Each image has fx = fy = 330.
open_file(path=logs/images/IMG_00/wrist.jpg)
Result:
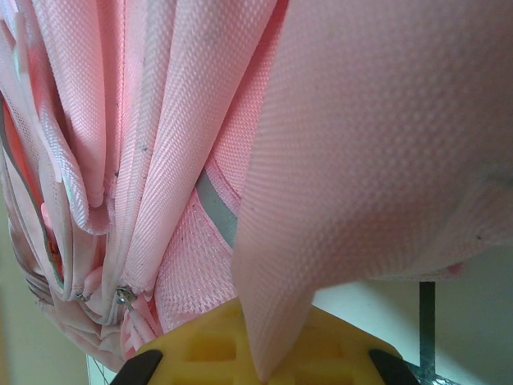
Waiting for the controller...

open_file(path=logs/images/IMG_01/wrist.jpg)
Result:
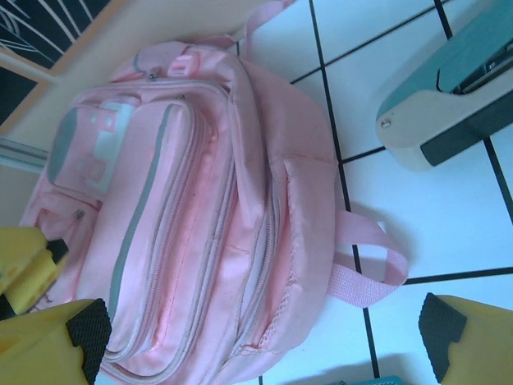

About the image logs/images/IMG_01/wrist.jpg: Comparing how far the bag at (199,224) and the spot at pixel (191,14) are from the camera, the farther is the spot at pixel (191,14).
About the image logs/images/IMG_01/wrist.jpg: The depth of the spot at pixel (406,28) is 26.1 cm.
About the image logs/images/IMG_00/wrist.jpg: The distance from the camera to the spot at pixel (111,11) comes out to 10.6 cm.
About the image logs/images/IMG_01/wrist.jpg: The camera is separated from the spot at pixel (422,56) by 24.7 cm.
